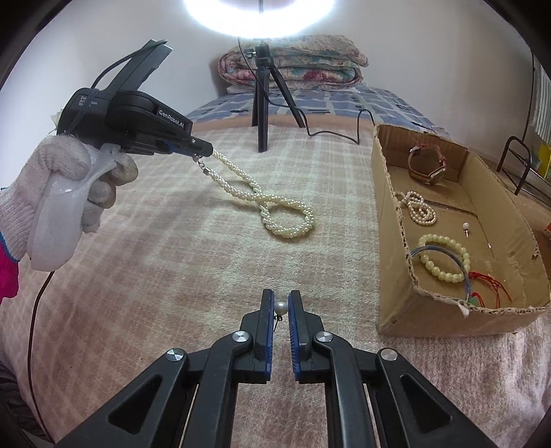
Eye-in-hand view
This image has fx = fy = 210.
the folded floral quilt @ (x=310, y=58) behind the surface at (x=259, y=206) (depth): 50.4 cm
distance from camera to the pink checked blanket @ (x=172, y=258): 18.8 cm
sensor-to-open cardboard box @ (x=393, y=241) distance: 12.3 cm
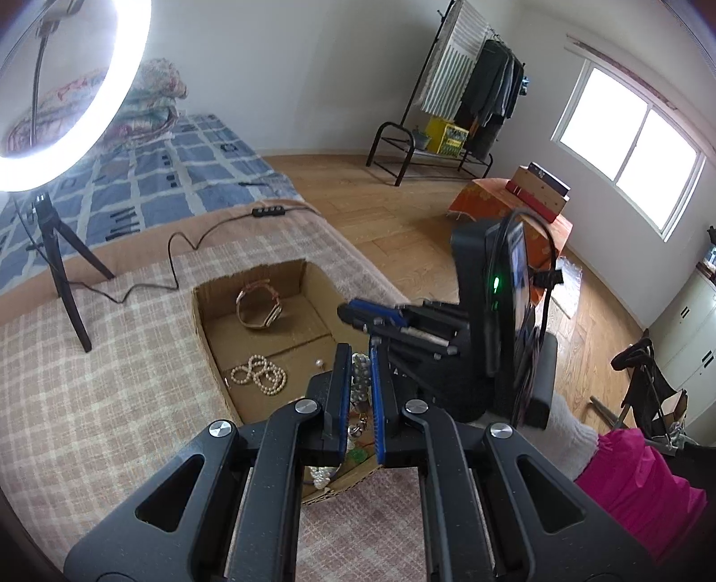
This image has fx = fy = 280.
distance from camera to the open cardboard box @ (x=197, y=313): 26.6 cm
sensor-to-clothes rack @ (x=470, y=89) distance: 160.6 cm
